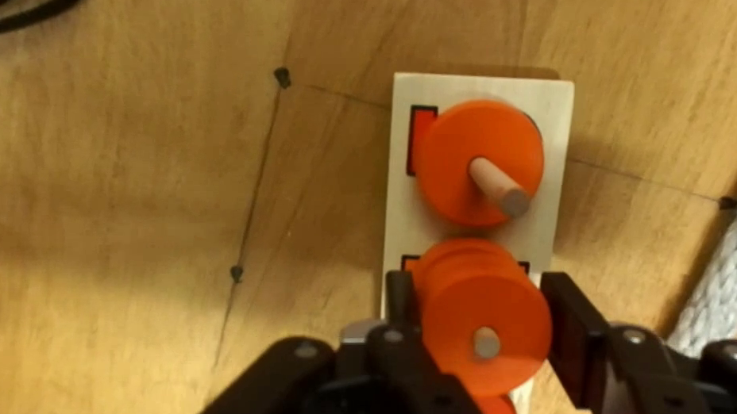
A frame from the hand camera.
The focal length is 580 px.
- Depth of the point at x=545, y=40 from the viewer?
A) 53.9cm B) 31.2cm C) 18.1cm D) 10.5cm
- C
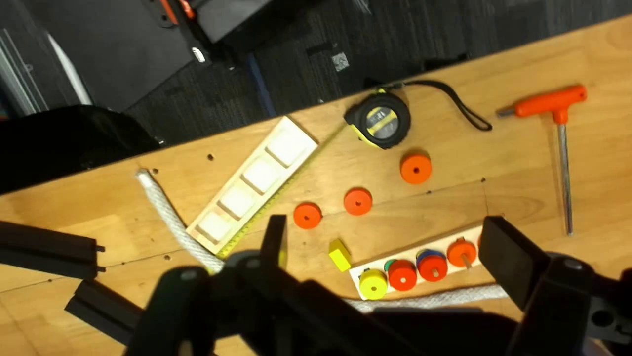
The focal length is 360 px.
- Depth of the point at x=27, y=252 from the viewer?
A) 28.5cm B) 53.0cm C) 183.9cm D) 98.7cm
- B
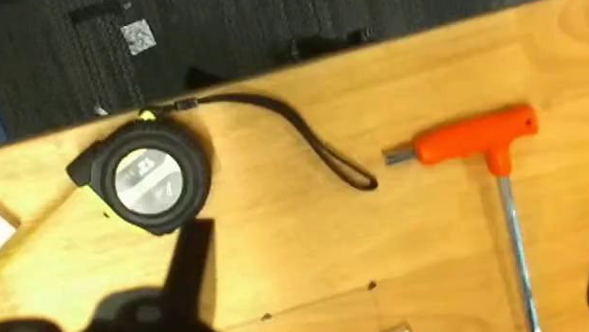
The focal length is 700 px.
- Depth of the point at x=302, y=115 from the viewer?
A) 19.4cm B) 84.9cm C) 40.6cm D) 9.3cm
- C
